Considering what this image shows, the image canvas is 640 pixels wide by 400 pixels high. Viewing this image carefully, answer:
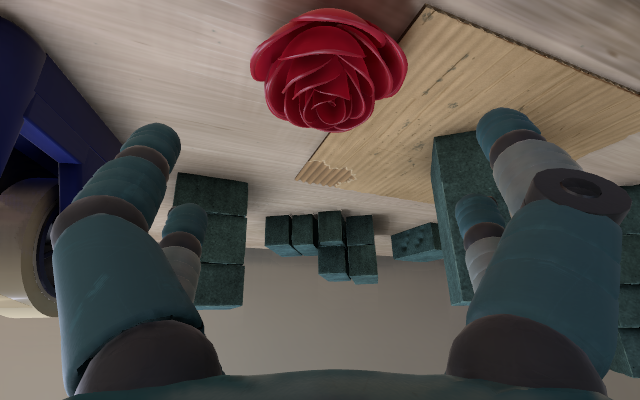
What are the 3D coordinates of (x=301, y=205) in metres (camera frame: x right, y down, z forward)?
(-0.025, 0.007, 0.423)

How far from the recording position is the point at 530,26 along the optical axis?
0.550ft

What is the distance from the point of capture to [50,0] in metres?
0.148

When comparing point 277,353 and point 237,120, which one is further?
point 277,353

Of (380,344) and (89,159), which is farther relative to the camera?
(380,344)

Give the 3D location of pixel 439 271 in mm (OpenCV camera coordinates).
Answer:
(346, 207, 911)

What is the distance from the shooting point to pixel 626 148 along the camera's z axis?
29.6cm

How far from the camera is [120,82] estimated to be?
19.9 centimetres

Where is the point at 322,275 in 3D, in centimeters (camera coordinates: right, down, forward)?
(0.4, 11.1, 46.1)

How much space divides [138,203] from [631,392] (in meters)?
1.591

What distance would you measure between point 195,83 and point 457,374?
21.1 centimetres

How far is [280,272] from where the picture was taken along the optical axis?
28.79 inches

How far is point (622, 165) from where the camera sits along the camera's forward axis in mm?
330

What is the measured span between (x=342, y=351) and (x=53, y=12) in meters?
0.744

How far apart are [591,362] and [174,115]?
0.253 metres

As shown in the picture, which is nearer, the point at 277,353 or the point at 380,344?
the point at 277,353

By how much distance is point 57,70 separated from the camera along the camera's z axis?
0.599 ft

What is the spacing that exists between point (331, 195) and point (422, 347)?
618 millimetres

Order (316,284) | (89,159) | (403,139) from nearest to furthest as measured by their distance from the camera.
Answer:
1. (89,159)
2. (403,139)
3. (316,284)

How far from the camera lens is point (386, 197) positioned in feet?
1.320

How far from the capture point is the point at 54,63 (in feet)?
0.591

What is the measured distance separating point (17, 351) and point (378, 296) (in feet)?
2.332

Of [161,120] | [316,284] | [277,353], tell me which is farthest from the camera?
[316,284]
